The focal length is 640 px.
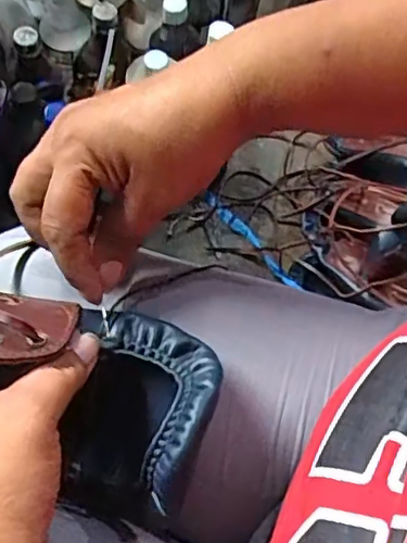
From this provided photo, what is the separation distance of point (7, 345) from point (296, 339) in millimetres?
152

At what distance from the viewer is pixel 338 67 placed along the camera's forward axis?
286mm

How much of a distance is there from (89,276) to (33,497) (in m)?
0.112

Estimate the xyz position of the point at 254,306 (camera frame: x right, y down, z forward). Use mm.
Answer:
(28, 19, 349)

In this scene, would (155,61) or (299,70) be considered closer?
(299,70)

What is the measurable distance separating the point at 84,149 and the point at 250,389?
0.144m

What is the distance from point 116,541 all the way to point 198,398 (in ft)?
0.332

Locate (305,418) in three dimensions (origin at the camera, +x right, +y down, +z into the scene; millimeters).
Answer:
(51, 74, 321)

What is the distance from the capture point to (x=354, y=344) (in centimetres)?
34.4

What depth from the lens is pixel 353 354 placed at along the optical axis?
1.112 feet

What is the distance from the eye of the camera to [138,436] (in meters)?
0.310

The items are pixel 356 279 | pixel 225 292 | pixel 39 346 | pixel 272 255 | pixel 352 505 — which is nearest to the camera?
pixel 352 505

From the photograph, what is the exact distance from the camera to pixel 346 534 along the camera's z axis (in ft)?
0.673

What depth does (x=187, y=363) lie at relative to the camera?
0.300 metres

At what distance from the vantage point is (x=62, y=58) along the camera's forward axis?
0.833 metres

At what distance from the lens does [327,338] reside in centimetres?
34.3

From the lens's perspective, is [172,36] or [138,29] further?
[138,29]

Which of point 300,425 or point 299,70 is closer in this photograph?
point 299,70

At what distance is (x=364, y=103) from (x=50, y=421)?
196mm

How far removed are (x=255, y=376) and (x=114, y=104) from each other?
0.150 meters

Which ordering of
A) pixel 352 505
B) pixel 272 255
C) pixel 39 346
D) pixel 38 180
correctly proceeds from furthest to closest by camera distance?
1. pixel 272 255
2. pixel 38 180
3. pixel 39 346
4. pixel 352 505

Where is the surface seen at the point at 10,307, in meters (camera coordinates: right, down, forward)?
(-0.093, 0.017, 0.302)

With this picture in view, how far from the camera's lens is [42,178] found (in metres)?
0.309
